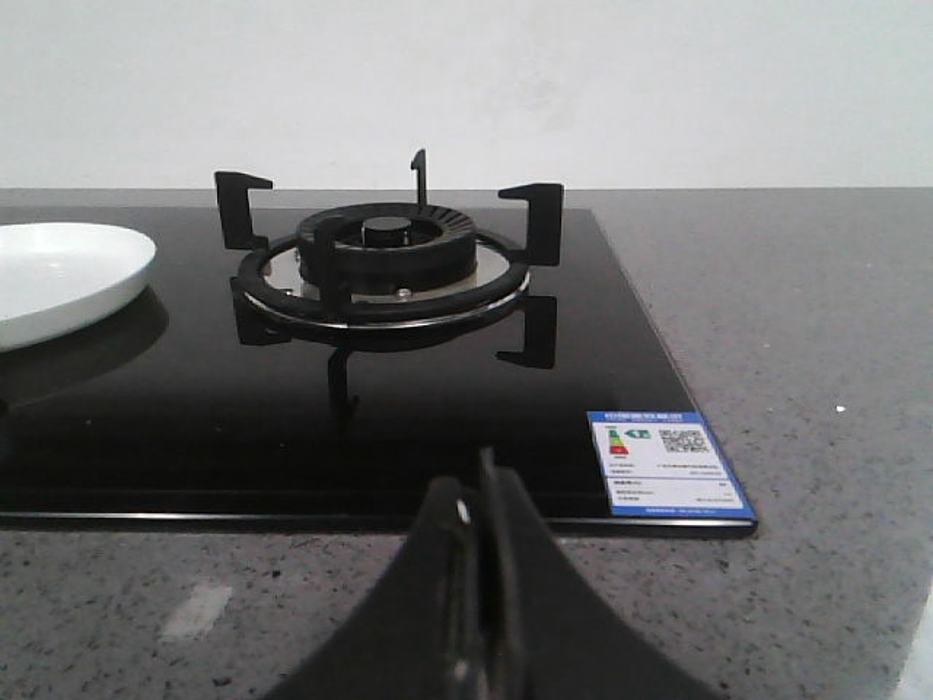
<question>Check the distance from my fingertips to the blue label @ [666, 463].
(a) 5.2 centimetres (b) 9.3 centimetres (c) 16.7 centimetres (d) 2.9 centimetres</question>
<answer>c</answer>
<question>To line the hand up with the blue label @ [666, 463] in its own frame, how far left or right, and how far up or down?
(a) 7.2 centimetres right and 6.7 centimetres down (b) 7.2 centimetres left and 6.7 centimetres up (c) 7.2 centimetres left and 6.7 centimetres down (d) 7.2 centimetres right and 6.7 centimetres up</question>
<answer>a</answer>
